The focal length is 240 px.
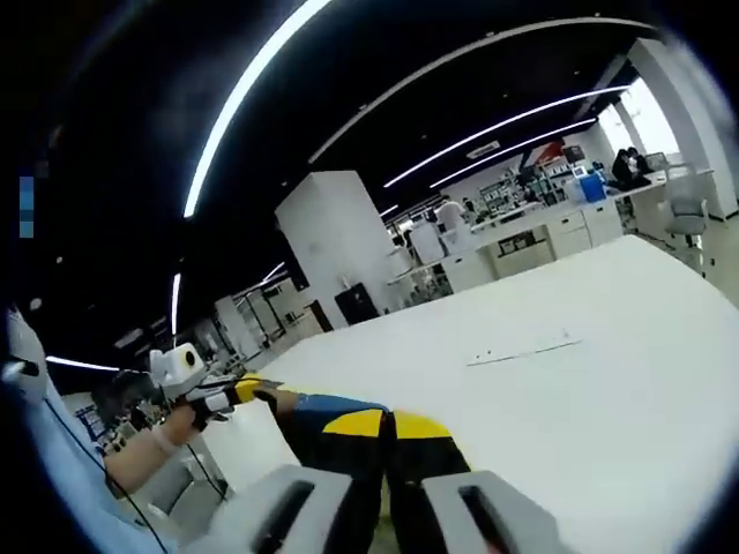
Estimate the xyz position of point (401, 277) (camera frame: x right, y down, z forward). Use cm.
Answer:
(20.2, -22.0, 279.0)

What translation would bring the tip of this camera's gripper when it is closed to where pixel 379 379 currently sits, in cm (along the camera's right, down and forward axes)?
(-2.5, 20.3, 60.4)

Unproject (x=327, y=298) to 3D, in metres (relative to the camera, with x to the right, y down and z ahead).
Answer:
(-0.786, 0.023, 3.342)

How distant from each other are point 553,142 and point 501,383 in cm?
713.8

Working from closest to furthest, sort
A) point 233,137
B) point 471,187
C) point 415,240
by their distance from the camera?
point 233,137
point 415,240
point 471,187

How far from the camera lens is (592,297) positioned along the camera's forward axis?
19.34 inches

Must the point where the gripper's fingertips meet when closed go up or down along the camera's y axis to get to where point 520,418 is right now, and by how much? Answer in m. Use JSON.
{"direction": "down", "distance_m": 0.152}

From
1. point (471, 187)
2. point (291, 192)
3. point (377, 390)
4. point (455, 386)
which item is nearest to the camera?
point (455, 386)

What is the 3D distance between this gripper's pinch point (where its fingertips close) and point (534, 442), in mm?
306

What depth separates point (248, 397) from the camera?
27.7 cm

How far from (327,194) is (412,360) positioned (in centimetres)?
277.8

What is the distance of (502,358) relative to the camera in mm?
518

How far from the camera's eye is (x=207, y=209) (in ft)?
7.834

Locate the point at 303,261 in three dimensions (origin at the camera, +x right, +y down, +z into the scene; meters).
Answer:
(-1.164, -0.512, 3.362)

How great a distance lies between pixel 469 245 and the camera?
2.400 metres

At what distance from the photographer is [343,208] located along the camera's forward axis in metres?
3.074

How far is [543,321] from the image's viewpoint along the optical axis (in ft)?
1.810

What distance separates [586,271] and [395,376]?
0.750 meters

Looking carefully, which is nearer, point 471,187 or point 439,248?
point 439,248

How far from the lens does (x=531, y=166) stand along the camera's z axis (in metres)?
4.396

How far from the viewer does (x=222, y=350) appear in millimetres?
5114

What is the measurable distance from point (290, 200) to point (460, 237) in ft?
7.729

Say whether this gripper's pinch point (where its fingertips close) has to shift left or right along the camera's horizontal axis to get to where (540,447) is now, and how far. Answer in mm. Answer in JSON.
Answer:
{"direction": "right", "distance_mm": 220}

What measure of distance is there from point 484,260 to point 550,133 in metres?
5.280

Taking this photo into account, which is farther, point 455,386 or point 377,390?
point 377,390

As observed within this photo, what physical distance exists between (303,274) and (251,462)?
3175 millimetres
